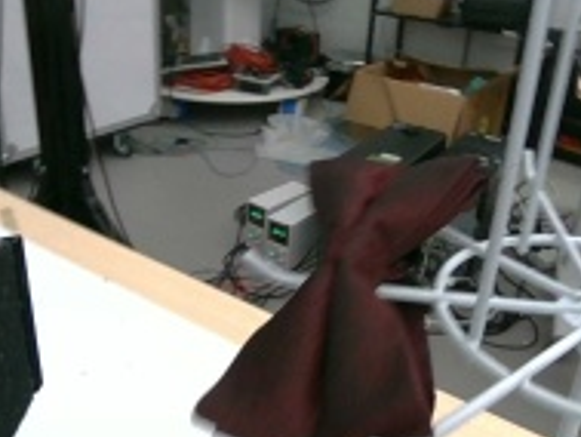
further back: the point at [517, 20] or the point at [38, 272]: the point at [517, 20]
farther target (the point at [146, 398], the point at [508, 56]): the point at [508, 56]
the point at [573, 164] z-depth: 278 centimeters
the point at [438, 124] z distance from camera: 252 centimeters
the point at [308, 330] camera depth: 15 centimeters
3D distance between the point at [438, 124] and the point at [146, 398]: 223 centimeters
